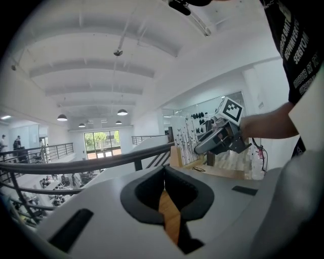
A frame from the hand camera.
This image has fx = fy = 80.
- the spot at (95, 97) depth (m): 3.44
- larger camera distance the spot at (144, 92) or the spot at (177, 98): spot at (144, 92)
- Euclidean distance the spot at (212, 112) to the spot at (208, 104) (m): 0.39
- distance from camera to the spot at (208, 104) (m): 3.20
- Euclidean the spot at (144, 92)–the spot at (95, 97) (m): 2.95
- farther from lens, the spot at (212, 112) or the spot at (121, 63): spot at (212, 112)
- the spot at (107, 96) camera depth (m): 3.77
